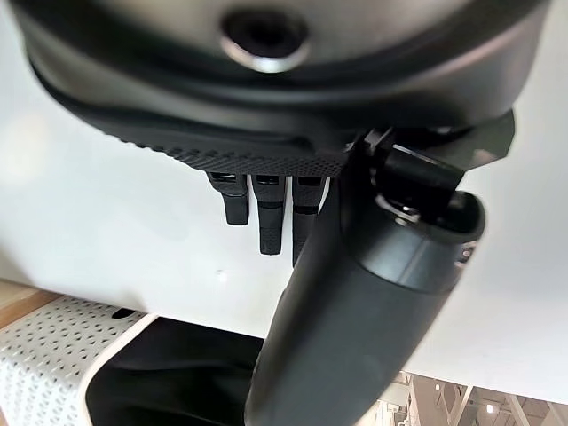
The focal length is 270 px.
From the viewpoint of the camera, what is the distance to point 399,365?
74 mm

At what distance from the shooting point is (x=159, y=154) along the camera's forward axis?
20.3 cm

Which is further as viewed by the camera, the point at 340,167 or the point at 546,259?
the point at 546,259

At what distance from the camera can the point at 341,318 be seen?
0.226ft

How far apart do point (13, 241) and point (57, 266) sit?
58 millimetres

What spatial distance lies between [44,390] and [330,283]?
0.907 feet

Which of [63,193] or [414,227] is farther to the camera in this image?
[63,193]

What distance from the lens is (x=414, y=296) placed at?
0.061 m

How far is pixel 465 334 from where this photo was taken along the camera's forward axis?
0.205 metres

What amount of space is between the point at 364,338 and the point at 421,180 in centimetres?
4.2

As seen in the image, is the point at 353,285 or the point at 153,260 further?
the point at 153,260

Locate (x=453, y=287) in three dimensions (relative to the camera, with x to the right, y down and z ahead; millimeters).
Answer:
(38, 15, 65)

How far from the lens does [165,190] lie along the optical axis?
21.4cm

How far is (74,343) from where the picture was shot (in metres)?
0.229

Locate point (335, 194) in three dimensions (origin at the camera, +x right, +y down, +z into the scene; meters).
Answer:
(0.010, -0.007, 0.068)

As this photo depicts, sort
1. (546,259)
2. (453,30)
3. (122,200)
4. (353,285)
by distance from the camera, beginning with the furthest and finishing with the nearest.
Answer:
(122,200) > (546,259) > (353,285) > (453,30)

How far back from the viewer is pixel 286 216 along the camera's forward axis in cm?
18.1

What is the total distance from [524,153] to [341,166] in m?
0.136

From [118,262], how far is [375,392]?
255mm

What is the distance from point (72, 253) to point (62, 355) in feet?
0.299

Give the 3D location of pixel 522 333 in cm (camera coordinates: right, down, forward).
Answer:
(16.3, 7.9, 19.4)

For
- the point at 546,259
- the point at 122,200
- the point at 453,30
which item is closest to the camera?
the point at 453,30

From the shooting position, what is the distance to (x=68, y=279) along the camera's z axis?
0.878 feet
